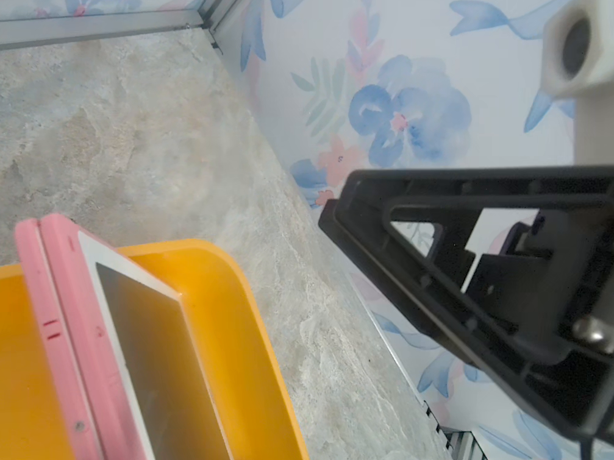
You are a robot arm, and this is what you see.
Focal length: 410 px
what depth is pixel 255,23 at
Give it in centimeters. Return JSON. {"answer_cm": 61.0}
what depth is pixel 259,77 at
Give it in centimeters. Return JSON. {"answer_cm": 63.9}
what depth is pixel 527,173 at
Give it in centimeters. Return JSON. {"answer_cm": 12.2}
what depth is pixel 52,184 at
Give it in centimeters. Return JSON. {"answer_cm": 32.4}
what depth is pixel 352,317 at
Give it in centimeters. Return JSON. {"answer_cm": 57.8}
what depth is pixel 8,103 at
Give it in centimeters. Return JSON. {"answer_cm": 31.9}
